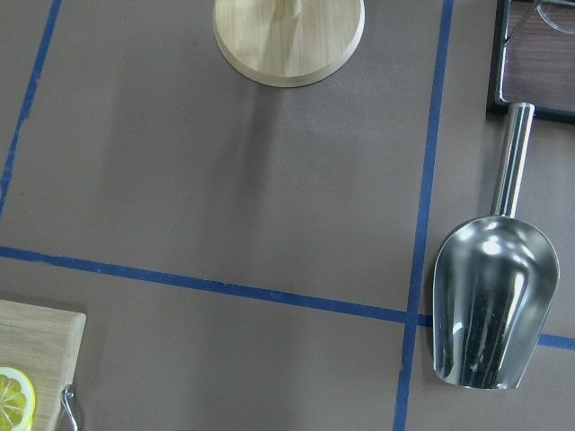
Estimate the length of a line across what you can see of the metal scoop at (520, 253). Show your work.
Physical size ~ 8.7 cm
Edges: (452, 231), (559, 266)
Size in the image = sqrt((559 - 452)**2 + (266 - 231)**2) = 113 px
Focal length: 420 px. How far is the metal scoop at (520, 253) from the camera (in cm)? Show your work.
Depth = focal length * physical size / size in the image = 420 * 8.7 / 113 = 32.3 cm
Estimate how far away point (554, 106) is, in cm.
39.1
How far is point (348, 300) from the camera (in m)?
0.375
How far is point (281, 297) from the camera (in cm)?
37.8
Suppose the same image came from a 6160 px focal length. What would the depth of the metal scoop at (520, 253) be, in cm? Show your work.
Depth = focal length * physical size / size in the image = 6160 * 8.7 / 113 = 474.3 cm
